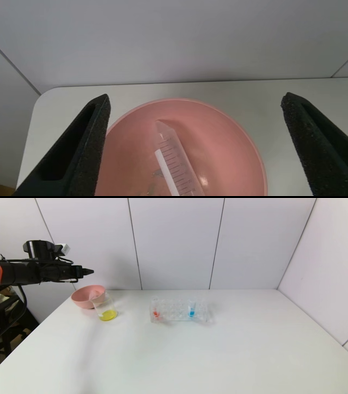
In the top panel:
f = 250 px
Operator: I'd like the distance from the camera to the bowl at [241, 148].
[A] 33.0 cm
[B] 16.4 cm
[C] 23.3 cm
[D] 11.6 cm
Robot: C
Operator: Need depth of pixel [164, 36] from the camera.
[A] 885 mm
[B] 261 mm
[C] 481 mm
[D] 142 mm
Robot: B
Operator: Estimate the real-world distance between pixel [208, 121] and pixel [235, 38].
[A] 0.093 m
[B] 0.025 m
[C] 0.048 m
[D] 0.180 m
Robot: A
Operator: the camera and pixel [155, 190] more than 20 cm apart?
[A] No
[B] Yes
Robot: B
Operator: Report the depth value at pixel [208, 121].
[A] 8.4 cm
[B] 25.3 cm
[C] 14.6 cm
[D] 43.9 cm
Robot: B
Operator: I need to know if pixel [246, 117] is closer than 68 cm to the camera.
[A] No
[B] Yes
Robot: B
